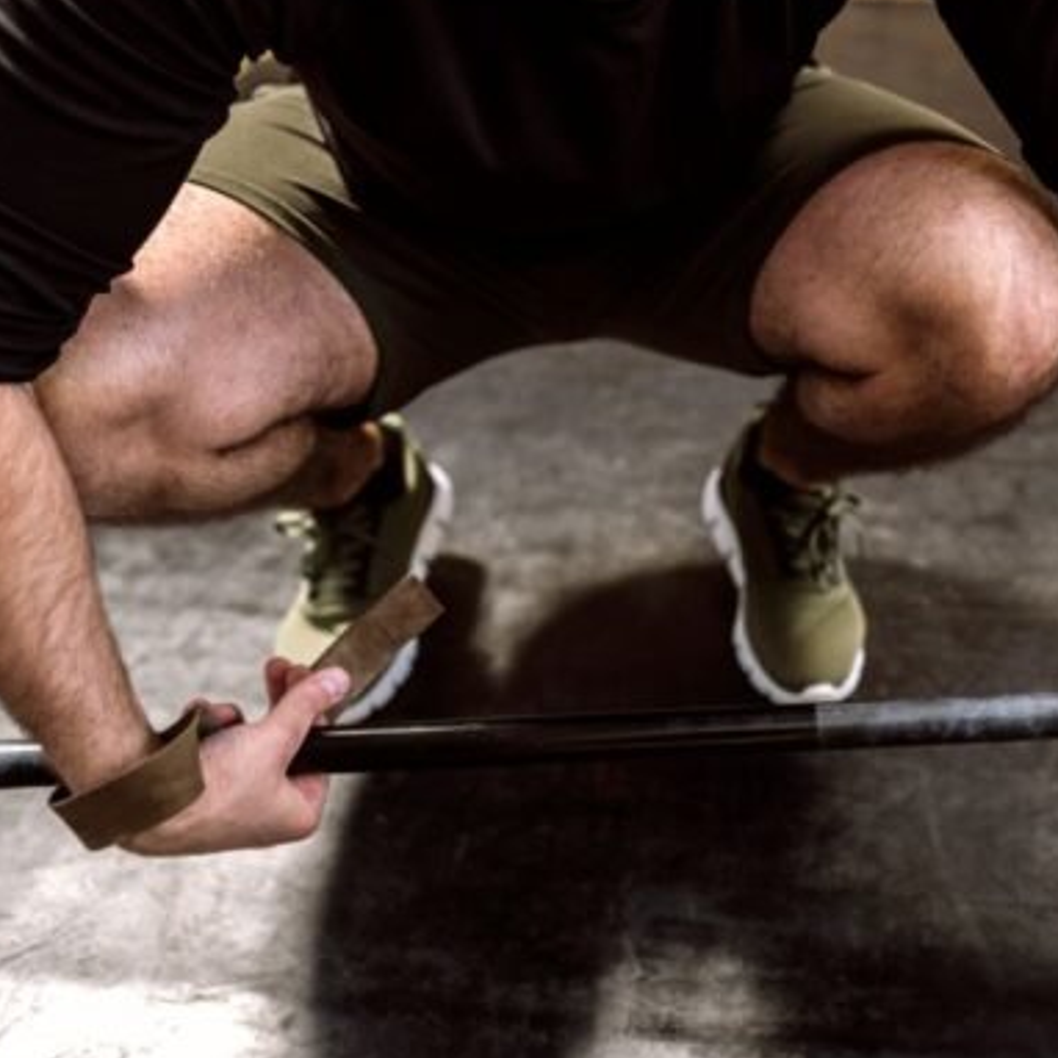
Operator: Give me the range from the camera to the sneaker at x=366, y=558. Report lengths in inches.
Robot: The range from the camera to the sneaker at x=366, y=558 is 58.4 inches.
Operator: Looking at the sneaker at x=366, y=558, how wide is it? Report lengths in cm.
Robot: In reality, the sneaker at x=366, y=558 is 10.7 centimeters wide.
